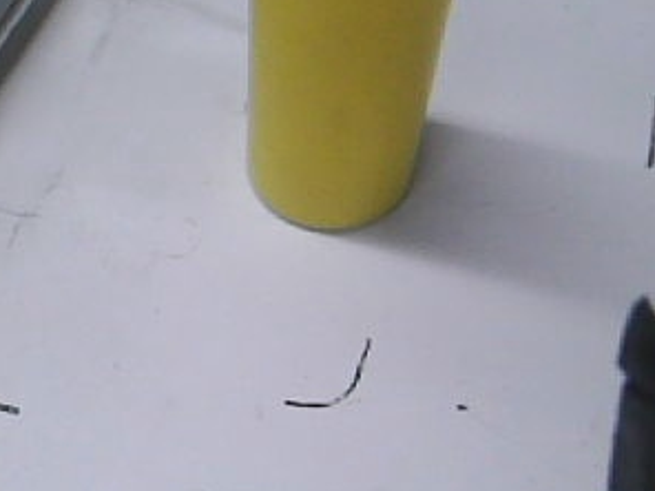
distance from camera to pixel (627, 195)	41.1 cm
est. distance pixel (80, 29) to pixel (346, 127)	15.5 cm
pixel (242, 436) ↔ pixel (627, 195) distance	17.1 cm
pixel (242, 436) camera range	34.7 cm
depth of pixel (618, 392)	36.6 cm
